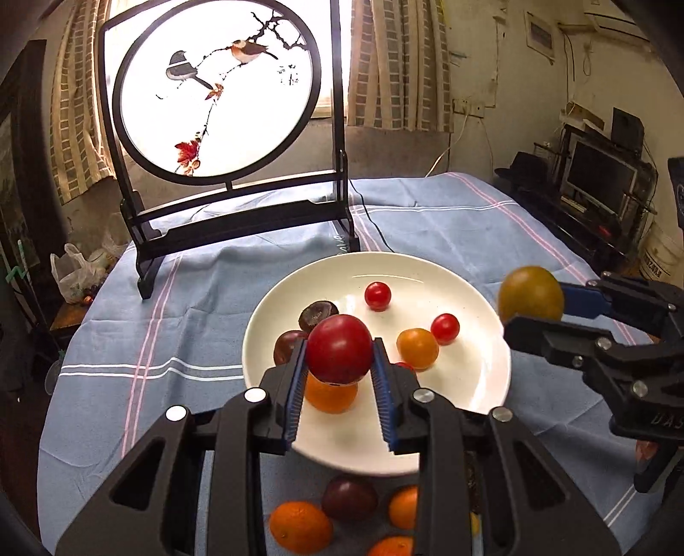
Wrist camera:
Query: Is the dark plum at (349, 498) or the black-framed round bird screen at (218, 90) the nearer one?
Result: the dark plum
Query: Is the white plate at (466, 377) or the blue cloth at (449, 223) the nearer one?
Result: the white plate
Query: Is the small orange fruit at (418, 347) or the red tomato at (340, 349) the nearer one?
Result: the red tomato
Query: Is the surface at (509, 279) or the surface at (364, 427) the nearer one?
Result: the surface at (509, 279)
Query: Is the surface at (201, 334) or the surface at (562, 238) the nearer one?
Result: the surface at (201, 334)
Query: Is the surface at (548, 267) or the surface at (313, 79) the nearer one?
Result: the surface at (313, 79)
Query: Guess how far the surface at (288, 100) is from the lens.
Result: 30.1 centimeters
